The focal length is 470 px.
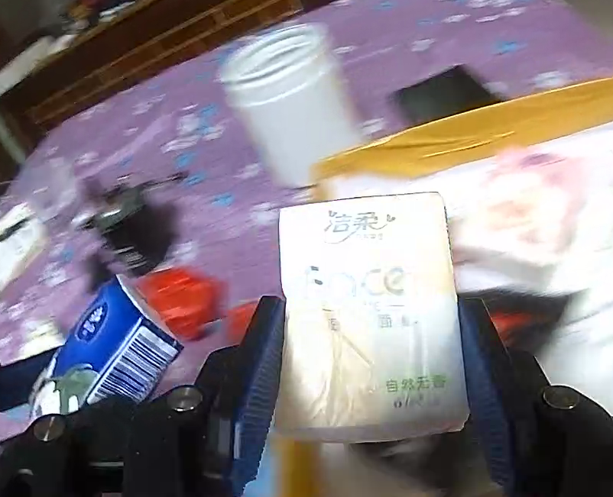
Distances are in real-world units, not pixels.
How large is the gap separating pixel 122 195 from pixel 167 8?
0.98 meters

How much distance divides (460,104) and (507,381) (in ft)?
1.05

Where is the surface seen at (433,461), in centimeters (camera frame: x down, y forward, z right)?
(7.5, 14.7, 4.1)

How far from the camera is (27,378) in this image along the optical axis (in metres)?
0.17

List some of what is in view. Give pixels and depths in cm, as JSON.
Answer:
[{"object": "pale cream tissue pack", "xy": [366, 312], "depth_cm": 11.8}]

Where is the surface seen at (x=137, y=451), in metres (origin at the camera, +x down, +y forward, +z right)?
(0.034, 0.070, -0.029)

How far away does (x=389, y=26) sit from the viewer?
1.749 feet

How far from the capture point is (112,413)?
0.09 m

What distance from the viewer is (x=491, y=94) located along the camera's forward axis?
347 millimetres

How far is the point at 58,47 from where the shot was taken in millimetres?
1238

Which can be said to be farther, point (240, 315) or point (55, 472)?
point (240, 315)

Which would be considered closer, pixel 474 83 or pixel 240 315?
pixel 240 315

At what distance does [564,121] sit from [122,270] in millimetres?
371

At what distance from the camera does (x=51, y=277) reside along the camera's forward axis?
17.70 inches

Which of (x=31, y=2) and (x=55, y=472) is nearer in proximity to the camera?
(x=55, y=472)

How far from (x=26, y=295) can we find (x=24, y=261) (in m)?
0.07

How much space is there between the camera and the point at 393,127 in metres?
0.38

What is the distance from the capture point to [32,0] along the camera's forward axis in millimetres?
1280
